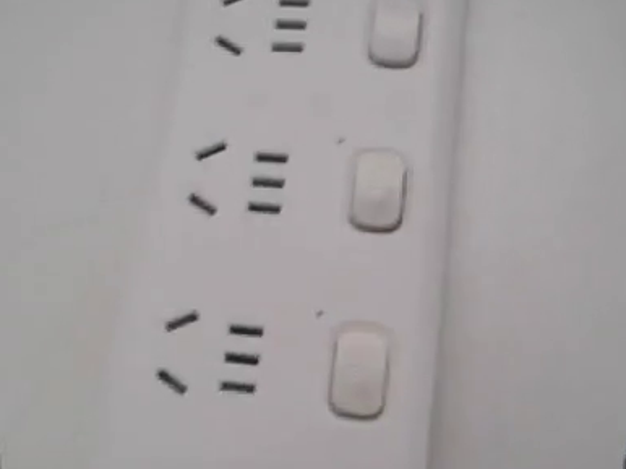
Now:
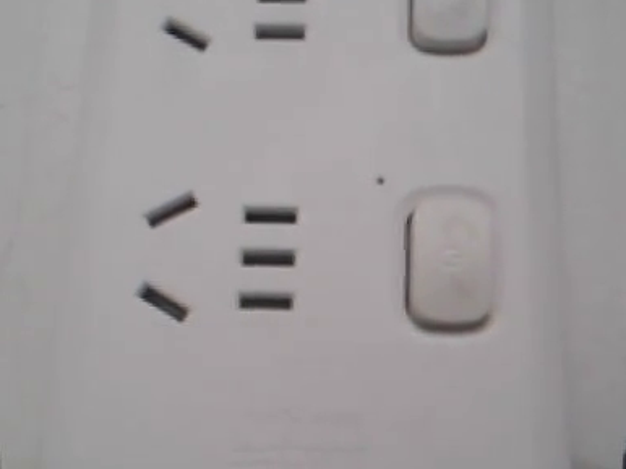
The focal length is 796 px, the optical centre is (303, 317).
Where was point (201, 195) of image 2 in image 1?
[201, 312]
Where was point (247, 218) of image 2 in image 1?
[230, 330]
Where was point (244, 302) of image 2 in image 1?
[223, 386]
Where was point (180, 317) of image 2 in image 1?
[180, 393]
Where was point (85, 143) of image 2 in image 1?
[131, 269]
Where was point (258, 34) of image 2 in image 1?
[251, 207]
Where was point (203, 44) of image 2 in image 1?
[215, 210]
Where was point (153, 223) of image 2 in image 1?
[169, 327]
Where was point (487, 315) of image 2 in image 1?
[380, 410]
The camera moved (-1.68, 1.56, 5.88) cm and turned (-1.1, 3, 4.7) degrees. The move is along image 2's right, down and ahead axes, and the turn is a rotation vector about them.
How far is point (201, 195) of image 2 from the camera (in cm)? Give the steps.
Same point in image 1: (201, 312)
Lens distortion: small
With the camera's turn undone = (201, 312) rotated by (1.1, -3, -4.7) degrees = (158, 307)
Shift in y = 307 - 195 = 112 px
Pixels from centre = 307 - 317 = -10 px
Depth = (focal length · move down - pixels from centre · move ahead) / shift = (796 · 1.56 - (-10) · 5.88) / 112 = (1241.76 - (-58.8)) / 112 = 1300.56 / 112 = 11.6 cm
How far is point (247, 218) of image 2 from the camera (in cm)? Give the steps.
Same point in image 1: (230, 330)
Lens distortion: small
With the camera's turn undone = (230, 330) rotated by (1.1, -3, -4.7) degrees = (188, 322)
Shift in y = 322 - 218 = 104 px
Pixels from centre = 322 - 317 = 5 px
Depth = (focal length · move down - pixels from centre · move ahead) / shift = (796 · 1.56 - 5 · 5.88) / 104 = (1241.76 - 29.4) / 104 = 1212.36 / 104 = 11.7 cm
